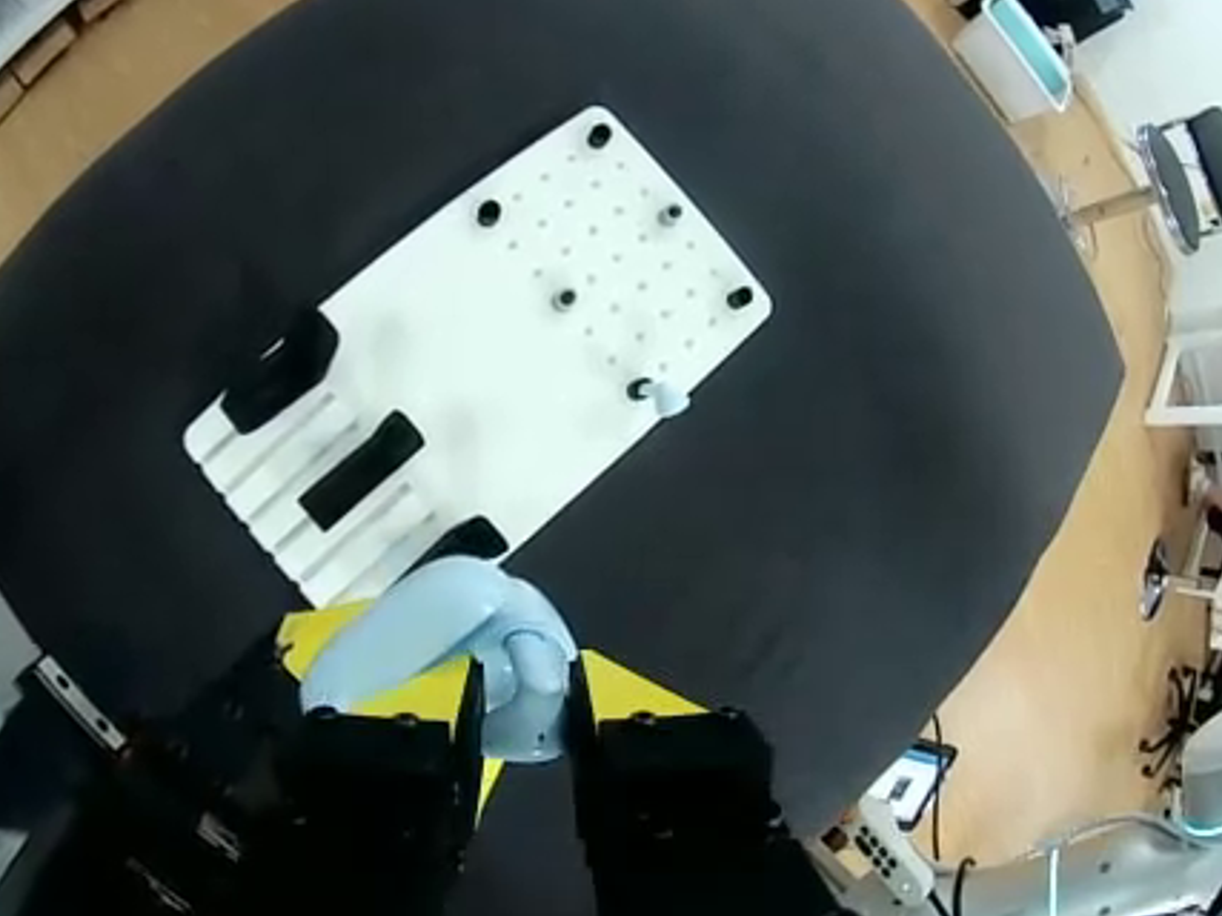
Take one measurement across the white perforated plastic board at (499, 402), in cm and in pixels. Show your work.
Real size ≈ 15.8 cm
Edge pixels: (386, 255), (573, 497)
Apparent size = √((573 − 386)² + (497 − 255)²) = 306 px
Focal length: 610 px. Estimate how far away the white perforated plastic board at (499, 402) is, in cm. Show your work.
Distance = focal length × real size ÷ apparent size = 610 × 15.8 ÷ 306 = 31.5 cm
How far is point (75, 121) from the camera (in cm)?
90.2
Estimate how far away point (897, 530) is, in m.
0.348
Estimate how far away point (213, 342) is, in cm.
28.5
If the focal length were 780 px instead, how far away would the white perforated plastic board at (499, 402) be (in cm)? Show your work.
Distance = focal length × real size ÷ apparent size = 780 × 15.8 ÷ 306 = 40.3 cm
